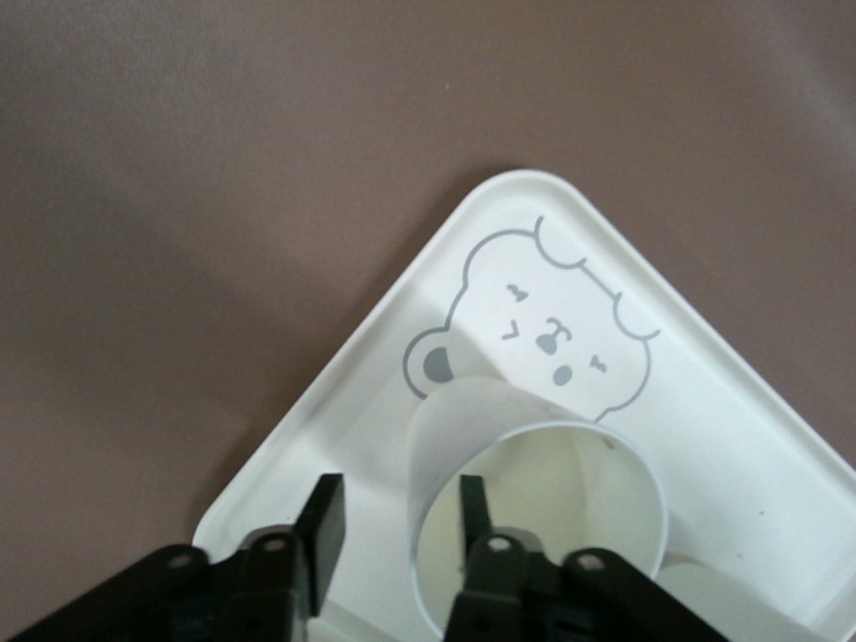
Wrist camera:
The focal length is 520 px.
* **gap fingertips the tray at pixel 527,264:** 0.11 m
* **the cup at pixel 569,480 lateral offset relative to the gripper:** 0.06 m right
* **jaw tips to the cup at pixel 569,480 forward along the approach axis:** 0.04 m
